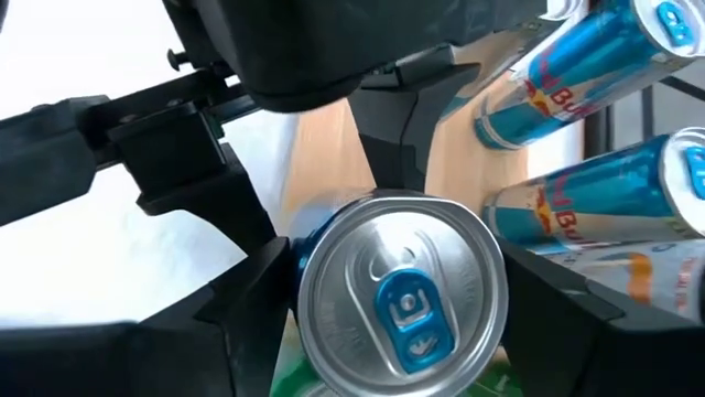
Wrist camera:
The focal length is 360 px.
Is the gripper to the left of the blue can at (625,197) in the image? Yes.
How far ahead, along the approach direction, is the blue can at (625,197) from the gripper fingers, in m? It's 0.063 meters.
